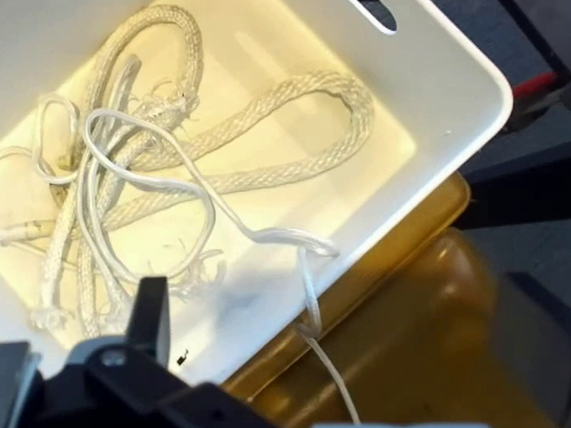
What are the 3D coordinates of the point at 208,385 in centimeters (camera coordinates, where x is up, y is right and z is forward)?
(-2.8, -1.3, 9.7)

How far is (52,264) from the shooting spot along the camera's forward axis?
1.668 feet

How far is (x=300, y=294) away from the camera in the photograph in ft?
1.27

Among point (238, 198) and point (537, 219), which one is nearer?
point (238, 198)

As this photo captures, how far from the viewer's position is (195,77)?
0.54 metres

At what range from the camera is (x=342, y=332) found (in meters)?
0.55

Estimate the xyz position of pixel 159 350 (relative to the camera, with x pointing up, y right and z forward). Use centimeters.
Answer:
(-2.9, -2.7, 12.3)

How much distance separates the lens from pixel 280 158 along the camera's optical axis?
54.5 centimetres

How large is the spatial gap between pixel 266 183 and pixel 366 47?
142mm

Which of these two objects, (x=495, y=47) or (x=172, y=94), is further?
(x=495, y=47)

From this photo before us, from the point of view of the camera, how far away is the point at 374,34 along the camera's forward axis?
1.567 feet

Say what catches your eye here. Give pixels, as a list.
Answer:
- ropes (355, 108)

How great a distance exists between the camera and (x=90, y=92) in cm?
52.8

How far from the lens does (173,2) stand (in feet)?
1.79

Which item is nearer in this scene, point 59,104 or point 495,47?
point 59,104

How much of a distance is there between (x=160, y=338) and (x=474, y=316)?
1.578ft

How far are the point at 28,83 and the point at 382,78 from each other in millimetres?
297

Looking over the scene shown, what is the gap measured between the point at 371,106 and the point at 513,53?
0.89 m
